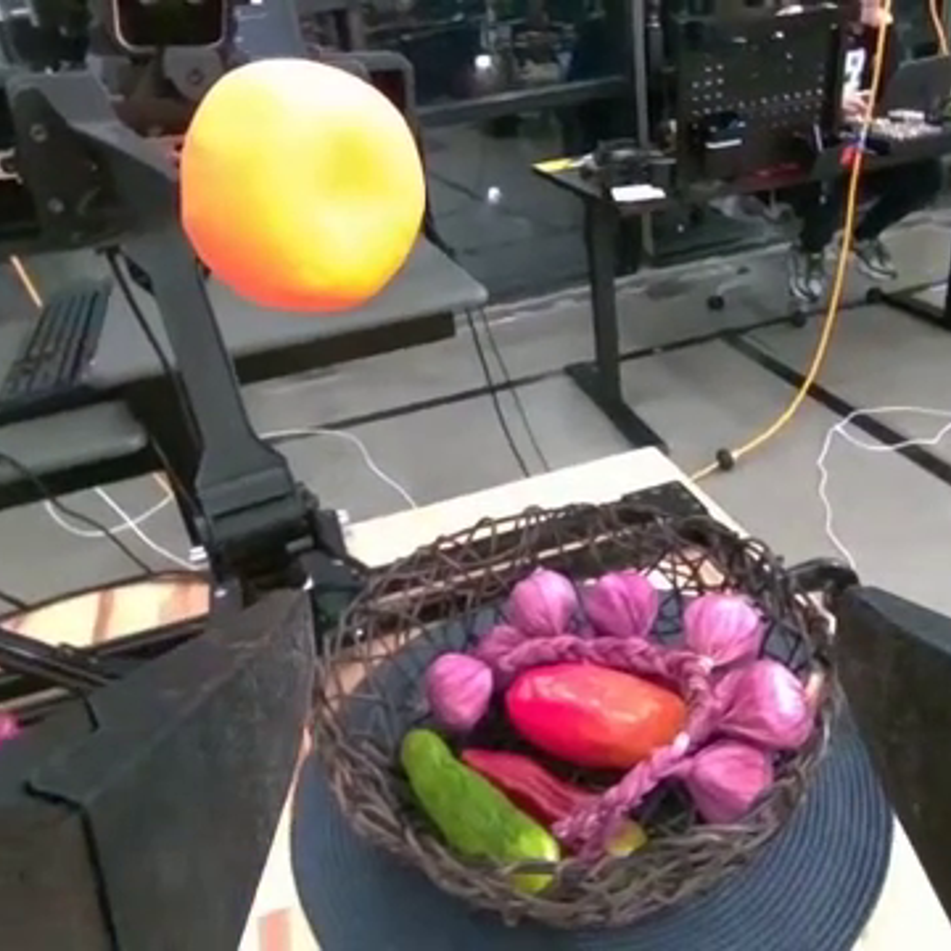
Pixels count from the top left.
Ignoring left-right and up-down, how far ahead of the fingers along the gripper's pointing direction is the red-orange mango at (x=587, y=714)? About 33.0cm along the axis.
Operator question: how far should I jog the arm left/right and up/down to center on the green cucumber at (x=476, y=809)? Go 2.7cm left and 27.5cm down.
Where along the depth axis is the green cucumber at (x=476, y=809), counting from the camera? Maybe 46.0cm.
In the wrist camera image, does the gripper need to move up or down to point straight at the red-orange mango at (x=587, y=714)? Down, in the camera frame.
